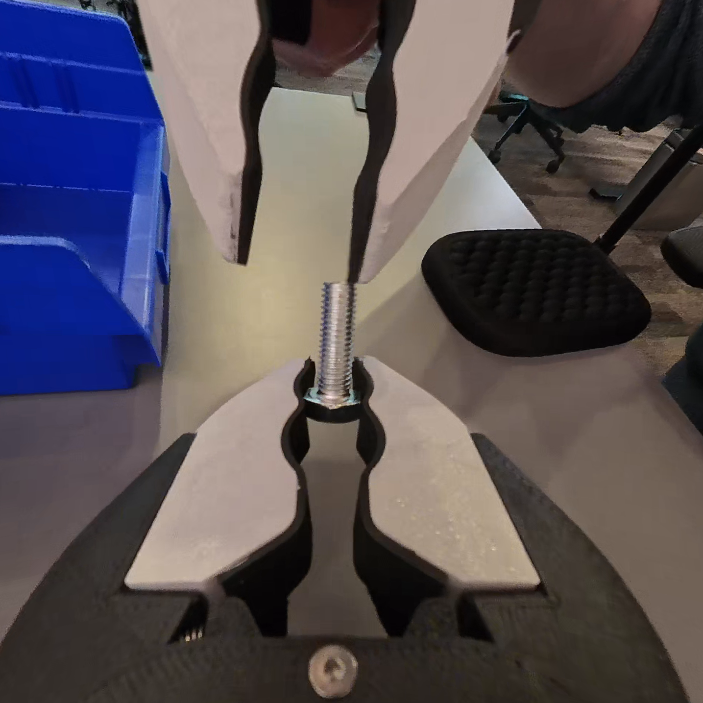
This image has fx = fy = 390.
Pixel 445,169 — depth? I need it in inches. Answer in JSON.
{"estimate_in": 3.9}

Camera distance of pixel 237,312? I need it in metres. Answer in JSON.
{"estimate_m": 0.263}

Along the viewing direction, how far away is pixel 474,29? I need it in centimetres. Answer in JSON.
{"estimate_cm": 8.9}

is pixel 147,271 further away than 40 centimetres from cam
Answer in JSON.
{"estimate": false}

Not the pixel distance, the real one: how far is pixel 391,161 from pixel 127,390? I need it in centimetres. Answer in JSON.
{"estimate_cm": 18.7}

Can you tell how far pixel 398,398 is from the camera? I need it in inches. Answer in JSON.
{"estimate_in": 4.1}

